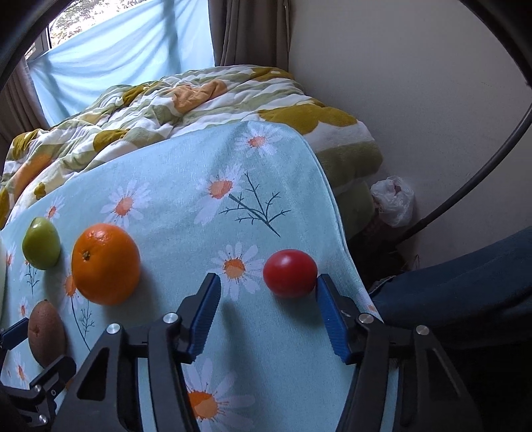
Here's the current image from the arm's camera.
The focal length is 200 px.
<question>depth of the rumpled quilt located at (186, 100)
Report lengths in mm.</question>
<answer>Approximately 570 mm.</answer>
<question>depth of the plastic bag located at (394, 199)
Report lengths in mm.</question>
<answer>Approximately 518 mm.</answer>
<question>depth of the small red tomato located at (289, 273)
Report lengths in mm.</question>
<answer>Approximately 111 mm.</answer>
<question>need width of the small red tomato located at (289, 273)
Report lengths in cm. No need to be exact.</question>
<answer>Roughly 3 cm.</answer>
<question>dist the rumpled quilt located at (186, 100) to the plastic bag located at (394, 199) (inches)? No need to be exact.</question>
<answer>It comes to 30 in.</answer>
